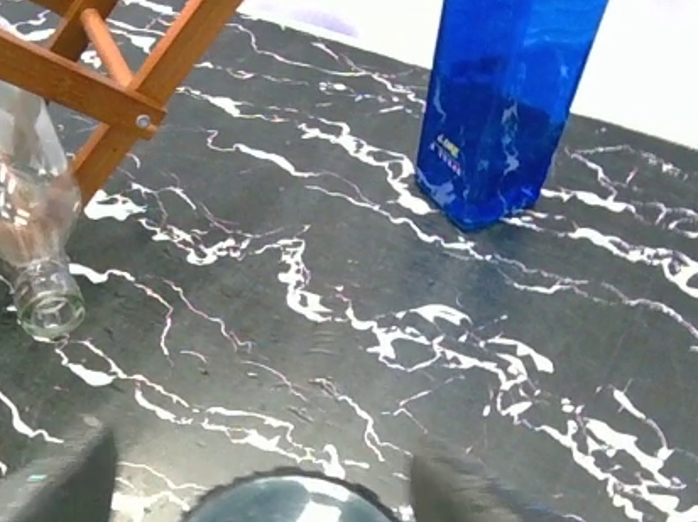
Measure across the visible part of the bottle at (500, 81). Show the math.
Real size ≈ 7.5 cm
Endpoints: (433, 69), (573, 94)
Apparent size = √((573 - 433)² + (94 - 69)²) = 142 px
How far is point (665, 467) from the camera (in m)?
0.352
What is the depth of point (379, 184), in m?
0.473
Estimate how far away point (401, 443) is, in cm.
36.3
